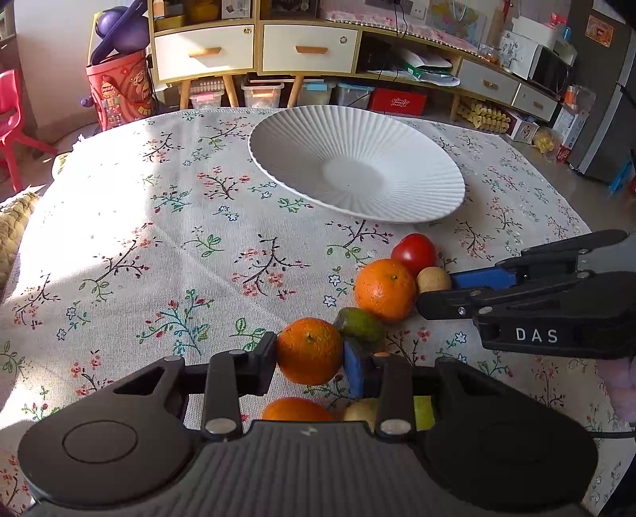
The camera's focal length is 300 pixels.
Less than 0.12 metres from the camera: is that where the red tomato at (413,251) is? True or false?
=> False
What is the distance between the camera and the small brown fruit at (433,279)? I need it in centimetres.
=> Roughly 18.5 centimetres
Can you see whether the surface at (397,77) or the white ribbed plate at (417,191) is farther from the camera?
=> The surface at (397,77)
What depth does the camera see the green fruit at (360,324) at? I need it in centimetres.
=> Roughly 16.8 centimetres
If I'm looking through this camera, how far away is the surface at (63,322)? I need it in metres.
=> Roughly 0.159 metres
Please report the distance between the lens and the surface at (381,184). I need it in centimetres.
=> Roughly 28.6 centimetres
